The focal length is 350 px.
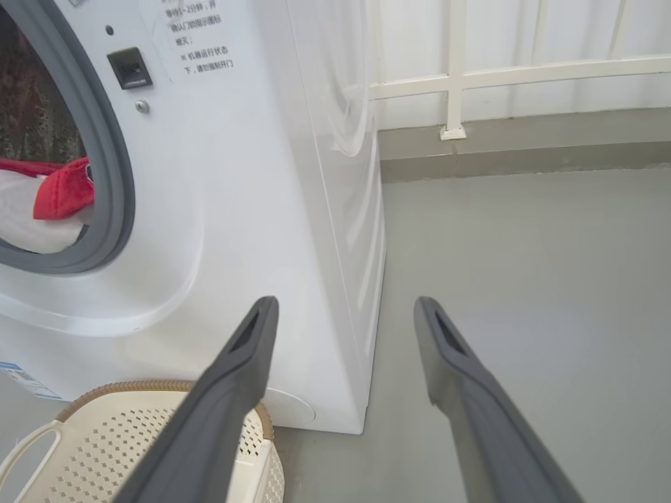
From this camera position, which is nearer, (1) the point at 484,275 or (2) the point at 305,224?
(2) the point at 305,224

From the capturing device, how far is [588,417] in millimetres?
413

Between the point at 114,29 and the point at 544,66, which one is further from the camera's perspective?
the point at 544,66

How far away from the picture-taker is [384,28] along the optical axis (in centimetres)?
81.5

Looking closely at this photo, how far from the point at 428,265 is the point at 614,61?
62.3cm

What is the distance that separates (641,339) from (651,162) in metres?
0.523

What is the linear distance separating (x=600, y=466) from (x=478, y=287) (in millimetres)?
289

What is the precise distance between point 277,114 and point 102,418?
0.457 metres

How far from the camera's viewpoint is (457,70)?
31.00 inches

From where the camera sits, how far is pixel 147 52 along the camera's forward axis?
18.8 cm

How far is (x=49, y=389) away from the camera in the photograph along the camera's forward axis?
524 millimetres

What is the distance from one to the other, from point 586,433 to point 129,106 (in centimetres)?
56.1

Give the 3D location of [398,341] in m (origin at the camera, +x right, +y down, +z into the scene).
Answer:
(0.098, 0.143, 0.543)

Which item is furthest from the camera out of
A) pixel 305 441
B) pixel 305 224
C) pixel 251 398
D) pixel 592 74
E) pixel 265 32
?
pixel 592 74

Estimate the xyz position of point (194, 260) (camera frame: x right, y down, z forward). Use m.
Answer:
(-0.115, 0.008, 0.278)

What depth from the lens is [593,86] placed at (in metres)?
0.850

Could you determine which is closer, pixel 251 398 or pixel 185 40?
pixel 251 398

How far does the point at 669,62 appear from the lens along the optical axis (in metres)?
0.697

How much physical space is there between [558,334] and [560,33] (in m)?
0.699

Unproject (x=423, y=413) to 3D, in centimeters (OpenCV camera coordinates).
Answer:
(11.6, 21.5, 45.3)

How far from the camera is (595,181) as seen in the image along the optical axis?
0.753 m

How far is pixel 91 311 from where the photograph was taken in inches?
14.79

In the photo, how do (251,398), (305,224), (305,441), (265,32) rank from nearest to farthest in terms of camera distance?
(251,398) → (265,32) → (305,224) → (305,441)
